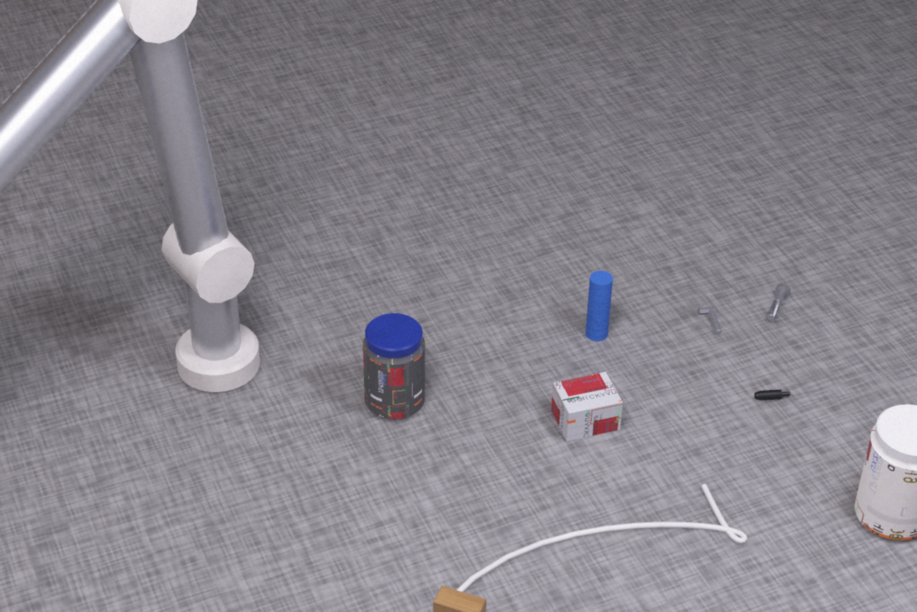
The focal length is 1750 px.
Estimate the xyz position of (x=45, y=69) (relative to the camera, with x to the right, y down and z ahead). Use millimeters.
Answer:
(-405, -232, 1722)

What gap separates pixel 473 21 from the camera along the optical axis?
107.66 inches

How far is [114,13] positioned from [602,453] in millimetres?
738

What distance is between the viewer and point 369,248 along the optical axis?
2.30m

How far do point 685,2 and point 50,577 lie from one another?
4.736 ft

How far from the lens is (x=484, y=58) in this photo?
2.65 metres

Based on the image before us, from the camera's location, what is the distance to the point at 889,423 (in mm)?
1863

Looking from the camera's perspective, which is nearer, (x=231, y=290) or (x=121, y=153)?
(x=231, y=290)

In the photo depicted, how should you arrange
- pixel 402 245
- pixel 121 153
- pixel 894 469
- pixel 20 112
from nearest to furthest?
pixel 20 112 → pixel 894 469 → pixel 402 245 → pixel 121 153

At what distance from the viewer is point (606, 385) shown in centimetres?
203.3

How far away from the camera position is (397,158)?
96.51 inches

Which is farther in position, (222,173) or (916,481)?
(222,173)

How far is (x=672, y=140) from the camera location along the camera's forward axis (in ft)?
8.18

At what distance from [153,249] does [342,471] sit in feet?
1.58

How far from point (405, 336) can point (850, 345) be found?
1.863ft

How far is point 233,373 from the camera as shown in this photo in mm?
2067

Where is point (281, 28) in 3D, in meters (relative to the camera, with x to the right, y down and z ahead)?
(-0.274, -0.429, 2.713)
